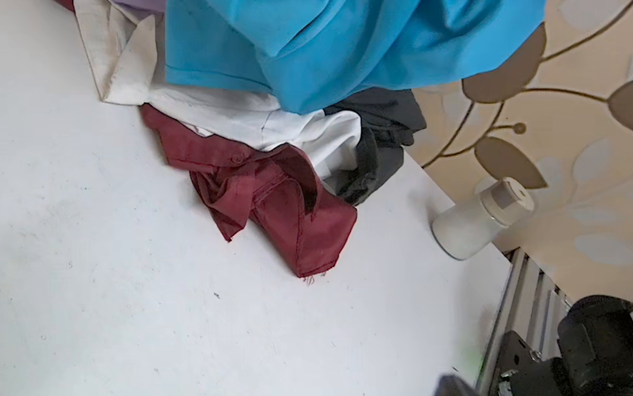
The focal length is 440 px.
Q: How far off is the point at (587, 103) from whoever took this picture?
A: 71.5 cm.
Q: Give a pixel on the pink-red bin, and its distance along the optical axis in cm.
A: Pink-red bin not found.
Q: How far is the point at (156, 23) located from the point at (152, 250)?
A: 25.8 cm.
